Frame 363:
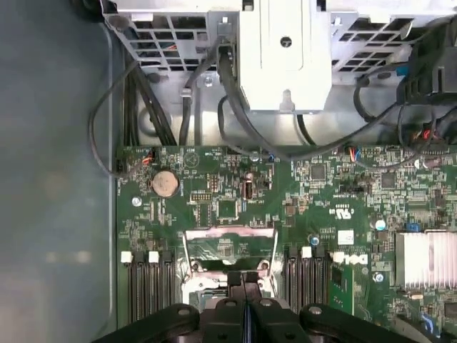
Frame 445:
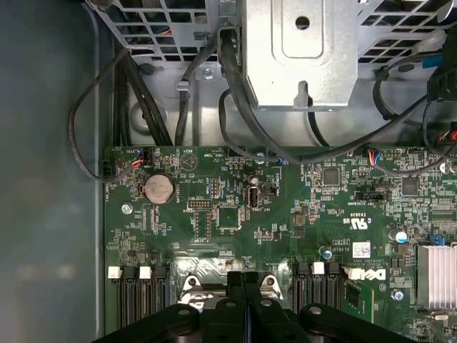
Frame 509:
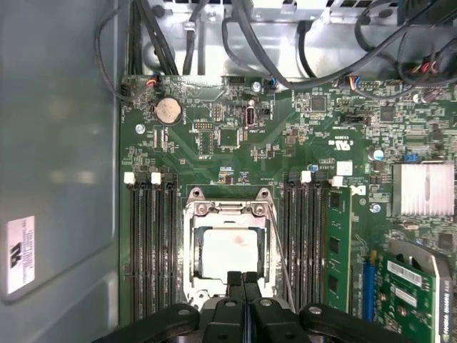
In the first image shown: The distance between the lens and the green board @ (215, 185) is 228 mm.
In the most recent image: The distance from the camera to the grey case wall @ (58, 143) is 148 mm.
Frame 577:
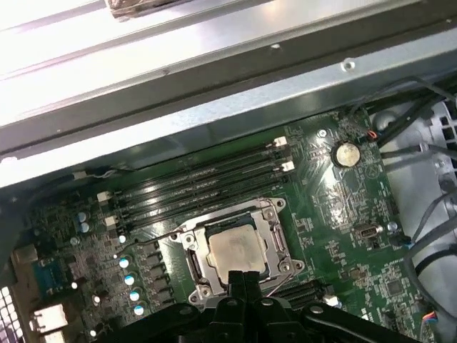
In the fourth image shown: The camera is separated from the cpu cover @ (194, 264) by 236 mm.
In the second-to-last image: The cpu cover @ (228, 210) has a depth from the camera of 227 mm.
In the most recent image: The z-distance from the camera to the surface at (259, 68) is 91 mm.
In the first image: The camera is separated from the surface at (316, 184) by 229 mm.
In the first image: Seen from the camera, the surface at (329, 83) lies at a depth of 148 mm.
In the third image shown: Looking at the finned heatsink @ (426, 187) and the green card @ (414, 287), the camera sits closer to the green card.
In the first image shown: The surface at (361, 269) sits 229 mm from the camera.
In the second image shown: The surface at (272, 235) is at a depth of 203 mm.
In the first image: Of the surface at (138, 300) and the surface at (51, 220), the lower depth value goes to the surface at (51, 220).
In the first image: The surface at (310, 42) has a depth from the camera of 148 mm.
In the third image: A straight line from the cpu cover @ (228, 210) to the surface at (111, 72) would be 140 mm long.
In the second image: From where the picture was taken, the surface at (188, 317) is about 102 mm away.
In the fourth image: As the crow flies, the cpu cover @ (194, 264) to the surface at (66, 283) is 110 mm.
